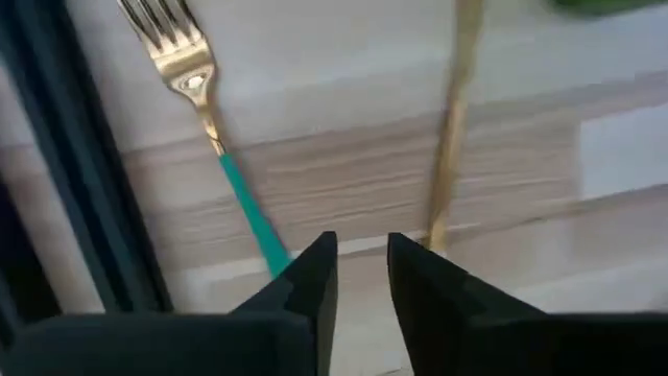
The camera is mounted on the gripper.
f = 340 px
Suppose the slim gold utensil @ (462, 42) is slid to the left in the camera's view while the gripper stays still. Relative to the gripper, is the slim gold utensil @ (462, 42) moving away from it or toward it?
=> toward it
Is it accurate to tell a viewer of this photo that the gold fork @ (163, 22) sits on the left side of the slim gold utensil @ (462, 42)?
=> yes
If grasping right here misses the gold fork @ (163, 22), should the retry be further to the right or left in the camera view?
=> left
